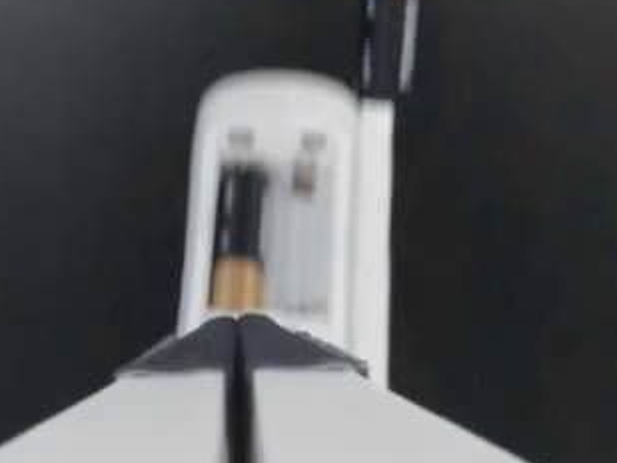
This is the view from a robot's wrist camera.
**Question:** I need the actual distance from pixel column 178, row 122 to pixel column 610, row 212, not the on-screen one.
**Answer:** 123 mm.

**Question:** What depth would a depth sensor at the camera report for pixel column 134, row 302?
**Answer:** 333 mm.

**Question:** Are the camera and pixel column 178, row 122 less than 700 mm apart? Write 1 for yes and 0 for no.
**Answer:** 1

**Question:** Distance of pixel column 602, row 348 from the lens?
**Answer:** 327 mm.

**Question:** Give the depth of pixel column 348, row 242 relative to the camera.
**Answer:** 318 mm.

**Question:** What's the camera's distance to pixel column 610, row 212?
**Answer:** 350 mm.

